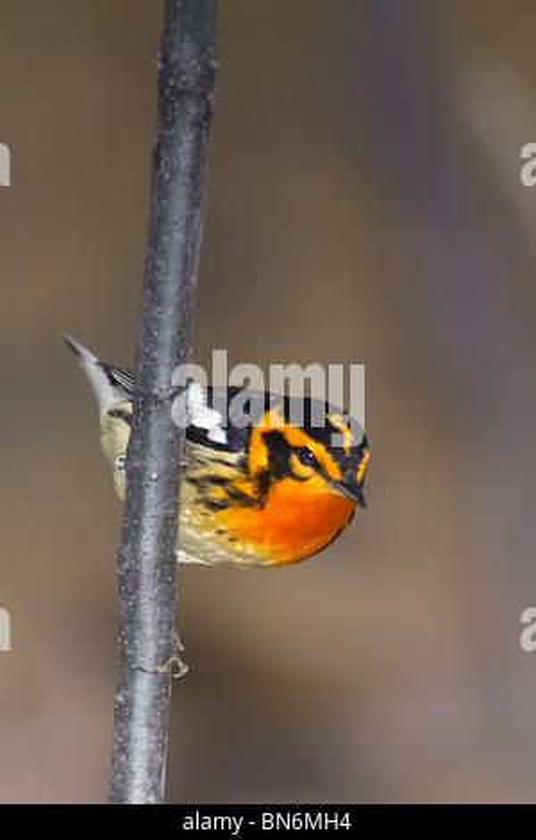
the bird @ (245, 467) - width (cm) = 5.5
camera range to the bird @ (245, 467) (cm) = 52.2
